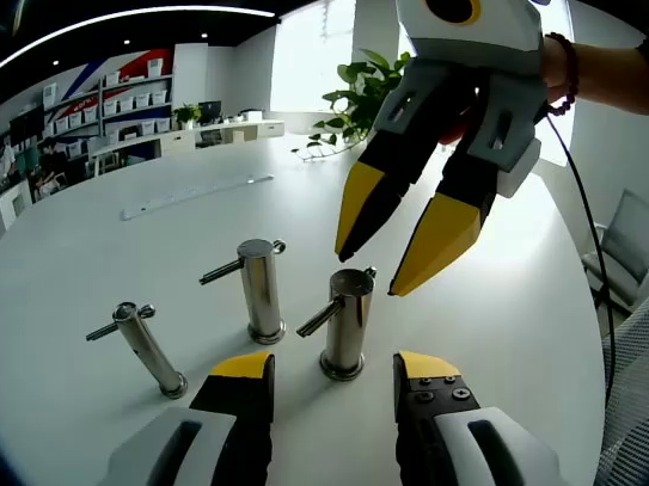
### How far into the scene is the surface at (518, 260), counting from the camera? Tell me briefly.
Maybe 0.254 m.

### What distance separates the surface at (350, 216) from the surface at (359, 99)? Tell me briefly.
0.646 m

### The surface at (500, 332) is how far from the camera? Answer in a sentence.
It's about 0.158 m away.

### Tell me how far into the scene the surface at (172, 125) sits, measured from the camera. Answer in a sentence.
I'd estimate 3.859 m.

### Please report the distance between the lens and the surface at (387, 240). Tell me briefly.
0.281 m or so.

